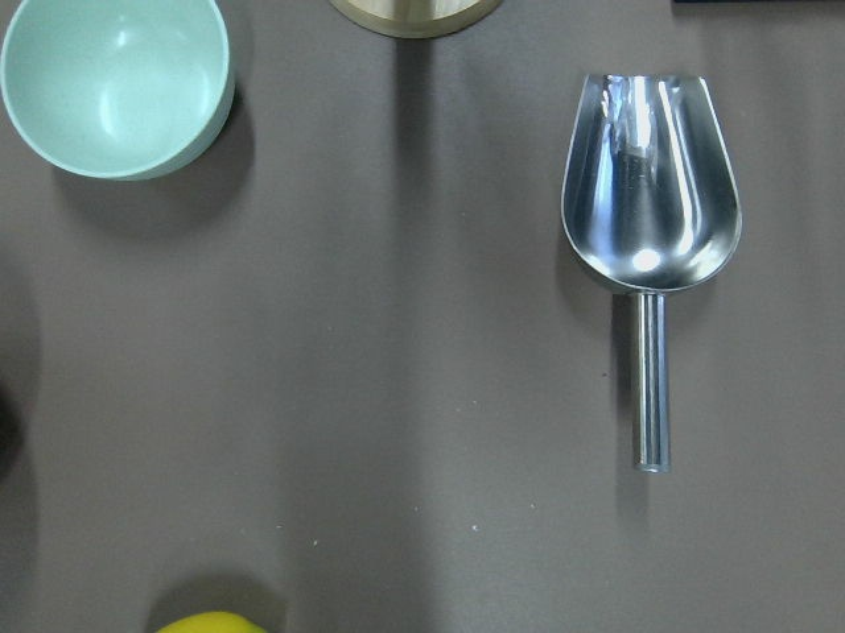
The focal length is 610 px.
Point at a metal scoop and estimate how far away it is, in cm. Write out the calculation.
Position in the image: (652, 220)
Opposite edges: (651, 77), (651, 471)
Span in the image = 471 - 77 = 394 px
True span ≈ 23.1 cm
Distance = focal length × true span / span in the image = 610 × 23.1 / 394 = 35.8 cm
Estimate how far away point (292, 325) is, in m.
0.384
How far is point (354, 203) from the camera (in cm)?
38.7
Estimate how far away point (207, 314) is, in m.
0.388
